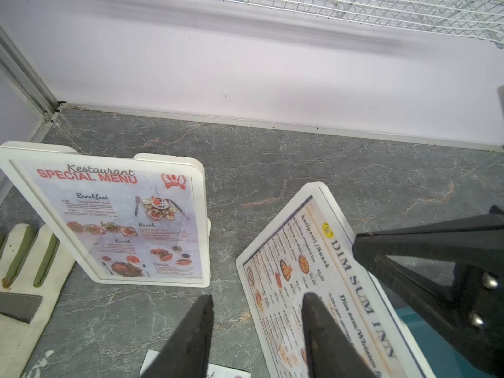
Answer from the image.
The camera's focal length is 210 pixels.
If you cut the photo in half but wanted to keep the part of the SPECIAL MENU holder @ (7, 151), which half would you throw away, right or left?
right

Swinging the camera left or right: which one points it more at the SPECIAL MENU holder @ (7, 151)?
left

